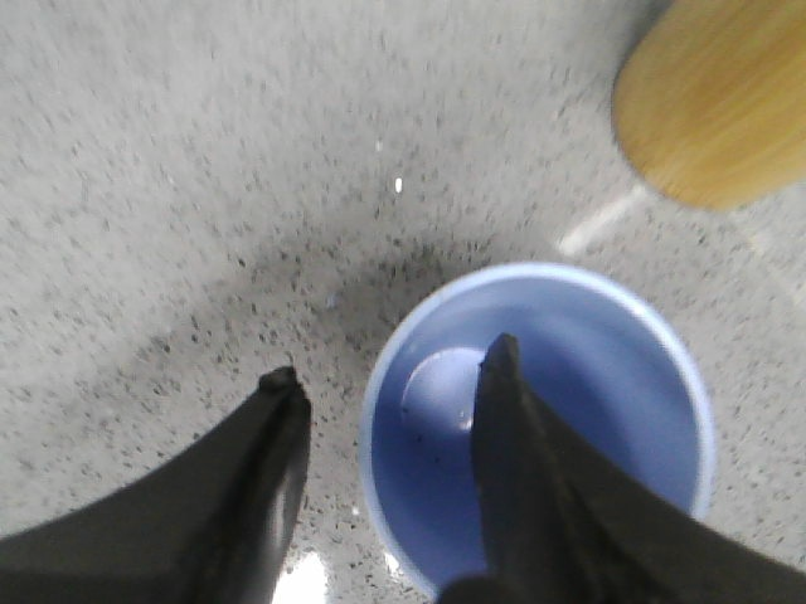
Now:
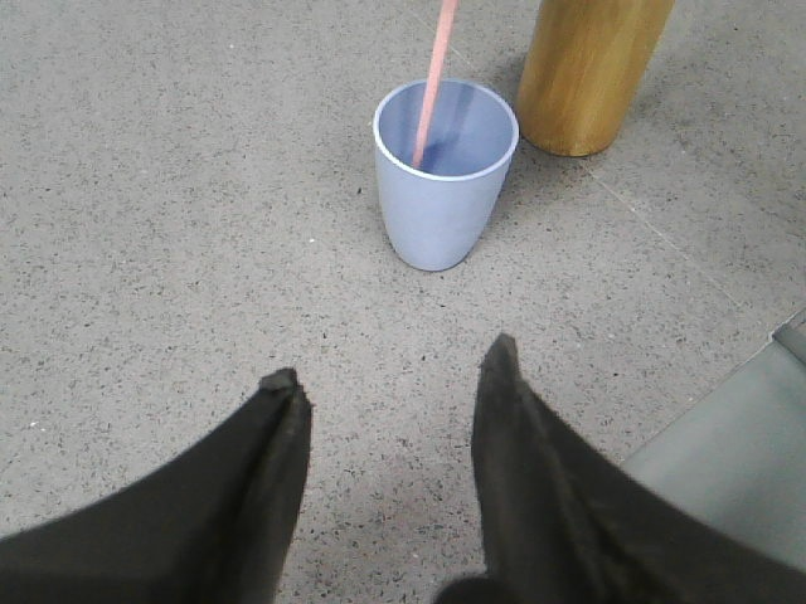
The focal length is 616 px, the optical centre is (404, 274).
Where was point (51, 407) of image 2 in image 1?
out of view
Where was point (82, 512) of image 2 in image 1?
on the gripper
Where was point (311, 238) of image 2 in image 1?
hidden
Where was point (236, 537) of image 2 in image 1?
on the gripper
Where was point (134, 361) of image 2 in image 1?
out of view
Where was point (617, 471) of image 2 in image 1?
on the gripper
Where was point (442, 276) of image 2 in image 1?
hidden
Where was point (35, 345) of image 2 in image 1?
out of view
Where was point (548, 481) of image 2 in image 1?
on the gripper
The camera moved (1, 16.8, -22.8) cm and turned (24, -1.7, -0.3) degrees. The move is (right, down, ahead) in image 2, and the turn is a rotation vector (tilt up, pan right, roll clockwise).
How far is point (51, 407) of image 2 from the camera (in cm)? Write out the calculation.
Match in image 1: out of view, so can't triangulate
Depth ≈ 35.0 cm
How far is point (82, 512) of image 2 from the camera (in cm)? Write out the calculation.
Match in image 1: it moves with the camera, so can't triangulate
Depth ≈ 7.0 cm
